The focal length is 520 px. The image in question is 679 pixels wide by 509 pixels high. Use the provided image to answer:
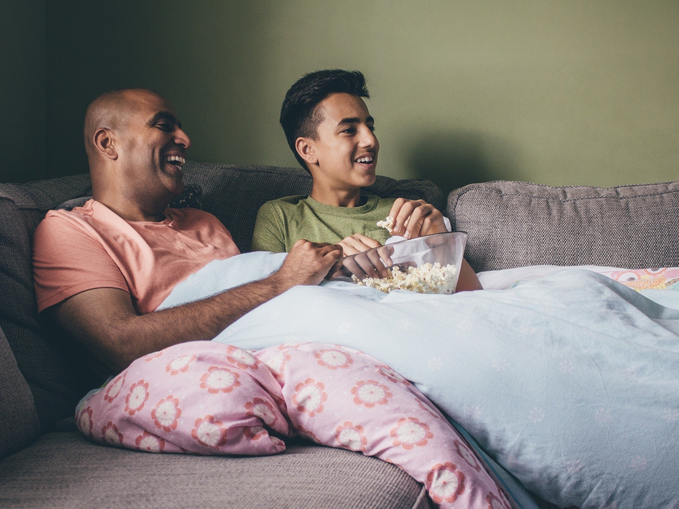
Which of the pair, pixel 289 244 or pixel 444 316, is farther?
pixel 289 244

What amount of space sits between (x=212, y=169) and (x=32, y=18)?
90cm

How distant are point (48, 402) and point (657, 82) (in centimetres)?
206

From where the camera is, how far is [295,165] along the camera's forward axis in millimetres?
2006

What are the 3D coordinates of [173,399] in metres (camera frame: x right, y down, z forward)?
(-0.21, 0.18, 0.67)

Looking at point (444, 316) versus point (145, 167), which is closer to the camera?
point (444, 316)

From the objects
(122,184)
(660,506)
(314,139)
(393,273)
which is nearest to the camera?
(660,506)

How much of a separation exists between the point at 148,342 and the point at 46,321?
22cm

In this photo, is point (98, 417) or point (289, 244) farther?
point (289, 244)

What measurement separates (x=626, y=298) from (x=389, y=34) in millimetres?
1388

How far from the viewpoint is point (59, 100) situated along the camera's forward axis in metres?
1.93

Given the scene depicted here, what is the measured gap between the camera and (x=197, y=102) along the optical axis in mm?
1954

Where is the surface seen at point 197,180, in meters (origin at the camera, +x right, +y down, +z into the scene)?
(-0.43, -0.22, 1.60)

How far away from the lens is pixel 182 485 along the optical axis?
0.60 meters

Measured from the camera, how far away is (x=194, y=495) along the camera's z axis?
568 millimetres

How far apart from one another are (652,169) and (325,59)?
1.26 m

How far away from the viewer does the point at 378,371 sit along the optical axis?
71cm

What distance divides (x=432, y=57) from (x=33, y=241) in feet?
4.76

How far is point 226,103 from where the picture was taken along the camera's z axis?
1954 mm

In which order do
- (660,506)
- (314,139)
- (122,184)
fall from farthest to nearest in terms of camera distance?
1. (314,139)
2. (122,184)
3. (660,506)

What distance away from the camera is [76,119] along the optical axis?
75.9 inches

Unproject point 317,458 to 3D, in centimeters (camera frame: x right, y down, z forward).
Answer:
(-3, 25, 65)

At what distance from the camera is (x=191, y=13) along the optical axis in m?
1.92
